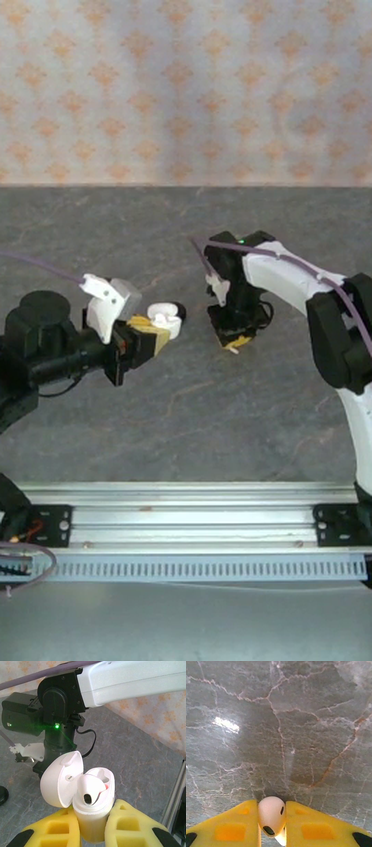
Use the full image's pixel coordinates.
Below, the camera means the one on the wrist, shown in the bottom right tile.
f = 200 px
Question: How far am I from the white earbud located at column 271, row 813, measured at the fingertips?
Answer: 0.9 centimetres

